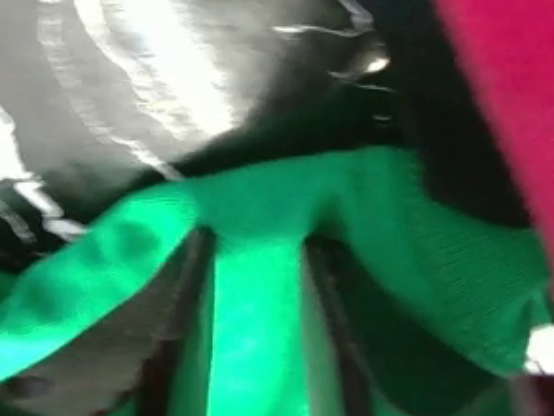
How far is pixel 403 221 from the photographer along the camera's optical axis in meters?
0.13

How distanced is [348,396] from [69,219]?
114mm

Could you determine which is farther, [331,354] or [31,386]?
[331,354]

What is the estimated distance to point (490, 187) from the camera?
124 millimetres

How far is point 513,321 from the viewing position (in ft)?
0.42

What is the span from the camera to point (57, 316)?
17.1 cm

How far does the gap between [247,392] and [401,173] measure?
74 mm

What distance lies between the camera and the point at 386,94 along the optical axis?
0.12 metres

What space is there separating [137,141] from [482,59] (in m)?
0.11

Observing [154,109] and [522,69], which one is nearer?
[522,69]

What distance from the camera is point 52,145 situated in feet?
0.53

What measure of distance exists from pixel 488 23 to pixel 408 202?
0.264 feet

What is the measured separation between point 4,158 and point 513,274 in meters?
0.11

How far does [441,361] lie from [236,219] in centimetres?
6.9

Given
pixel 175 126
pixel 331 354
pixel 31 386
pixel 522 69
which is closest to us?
pixel 522 69

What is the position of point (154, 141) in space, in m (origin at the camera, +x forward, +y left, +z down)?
(0.150, 0.025, -0.014)

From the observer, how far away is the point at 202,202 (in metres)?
0.15

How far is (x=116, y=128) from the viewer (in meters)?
0.15

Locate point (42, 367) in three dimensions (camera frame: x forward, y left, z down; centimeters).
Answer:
(8.3, 2.6, 1.8)

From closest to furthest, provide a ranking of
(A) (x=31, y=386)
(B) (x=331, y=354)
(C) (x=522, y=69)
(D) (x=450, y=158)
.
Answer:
(C) (x=522, y=69), (A) (x=31, y=386), (B) (x=331, y=354), (D) (x=450, y=158)

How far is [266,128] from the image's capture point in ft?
0.45

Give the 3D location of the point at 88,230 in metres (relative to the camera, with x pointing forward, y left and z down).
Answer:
(0.183, 0.046, 0.005)

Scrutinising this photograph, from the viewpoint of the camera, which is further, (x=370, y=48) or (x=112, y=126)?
(x=112, y=126)
